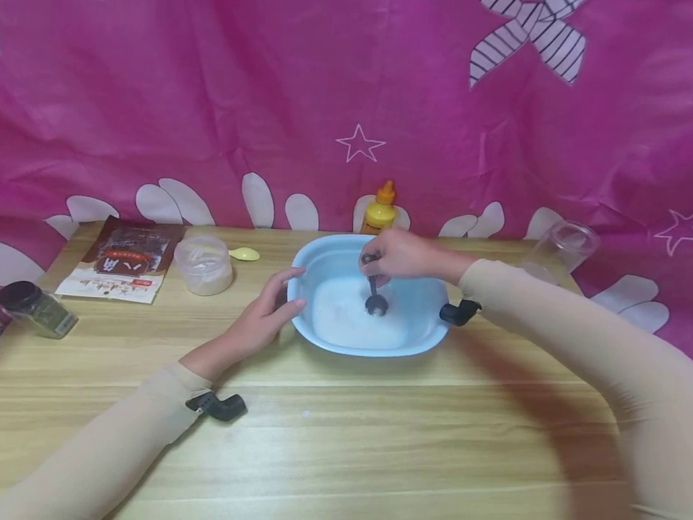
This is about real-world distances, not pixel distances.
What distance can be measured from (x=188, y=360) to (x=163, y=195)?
1.125 feet

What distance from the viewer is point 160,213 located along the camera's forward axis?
2.068ft

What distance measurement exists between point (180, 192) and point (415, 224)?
46.8cm

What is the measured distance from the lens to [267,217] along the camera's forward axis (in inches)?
27.26

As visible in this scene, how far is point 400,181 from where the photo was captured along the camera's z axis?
593 millimetres

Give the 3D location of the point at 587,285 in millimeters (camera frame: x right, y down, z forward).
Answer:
(490, 58, 698)

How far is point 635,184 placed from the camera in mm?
531

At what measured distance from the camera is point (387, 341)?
548mm

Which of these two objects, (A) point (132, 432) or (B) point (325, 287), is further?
(B) point (325, 287)

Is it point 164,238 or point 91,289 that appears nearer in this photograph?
point 91,289

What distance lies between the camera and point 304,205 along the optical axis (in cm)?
66.4

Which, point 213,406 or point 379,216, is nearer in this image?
point 213,406

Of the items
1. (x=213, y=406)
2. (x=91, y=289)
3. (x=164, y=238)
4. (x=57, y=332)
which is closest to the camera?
(x=213, y=406)

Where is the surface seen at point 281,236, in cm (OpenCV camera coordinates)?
(-13.8, -5.6, 70.7)

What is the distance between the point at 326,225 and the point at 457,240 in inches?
11.75

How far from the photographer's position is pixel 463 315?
1.486 feet

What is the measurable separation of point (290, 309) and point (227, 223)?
1.061 feet

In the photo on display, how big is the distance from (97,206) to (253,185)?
0.921ft

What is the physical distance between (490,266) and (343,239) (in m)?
0.269

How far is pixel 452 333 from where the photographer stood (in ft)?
1.952

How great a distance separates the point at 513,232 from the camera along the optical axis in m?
0.744

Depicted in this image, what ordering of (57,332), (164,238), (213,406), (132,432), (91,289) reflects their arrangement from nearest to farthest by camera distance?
(132,432) → (213,406) → (57,332) → (91,289) → (164,238)

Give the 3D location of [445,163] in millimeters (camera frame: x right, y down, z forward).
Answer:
(154, -167, 527)
